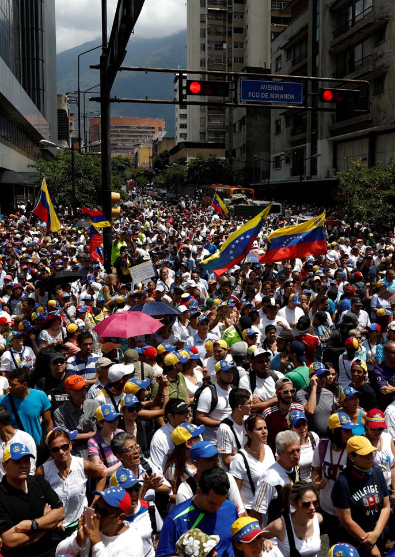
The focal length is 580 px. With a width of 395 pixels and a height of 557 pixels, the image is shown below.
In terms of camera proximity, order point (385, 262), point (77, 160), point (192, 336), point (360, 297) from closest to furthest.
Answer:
point (192, 336) → point (360, 297) → point (385, 262) → point (77, 160)

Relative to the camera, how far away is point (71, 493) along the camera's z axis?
14.3 ft

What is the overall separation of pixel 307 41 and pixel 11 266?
4600 cm

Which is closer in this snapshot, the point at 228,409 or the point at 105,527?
the point at 105,527

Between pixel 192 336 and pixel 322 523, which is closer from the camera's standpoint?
pixel 322 523

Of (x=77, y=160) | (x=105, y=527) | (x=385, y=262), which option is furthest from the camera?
(x=77, y=160)

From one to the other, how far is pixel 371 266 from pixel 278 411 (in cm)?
884

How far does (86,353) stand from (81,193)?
99.7ft

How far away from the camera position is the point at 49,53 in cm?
7736

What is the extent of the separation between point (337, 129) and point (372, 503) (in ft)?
147

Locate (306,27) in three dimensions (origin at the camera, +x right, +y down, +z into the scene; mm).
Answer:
(9561, -22142, 50781)

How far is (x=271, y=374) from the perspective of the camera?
6449mm

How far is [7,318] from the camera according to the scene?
9332mm

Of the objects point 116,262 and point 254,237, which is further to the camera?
point 116,262

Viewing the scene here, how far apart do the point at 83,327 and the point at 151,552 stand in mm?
5058

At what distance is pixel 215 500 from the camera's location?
3618mm

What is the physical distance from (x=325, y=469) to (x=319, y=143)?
45.4m

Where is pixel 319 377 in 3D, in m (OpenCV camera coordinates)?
(1.29, 1.05, 6.12)

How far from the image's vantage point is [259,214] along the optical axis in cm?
1216

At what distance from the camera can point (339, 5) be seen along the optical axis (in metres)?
43.2

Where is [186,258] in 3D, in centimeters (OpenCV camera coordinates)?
(-30, -57, 1612)

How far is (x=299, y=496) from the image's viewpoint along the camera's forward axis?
12.9 ft

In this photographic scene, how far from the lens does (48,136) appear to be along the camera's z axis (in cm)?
6588
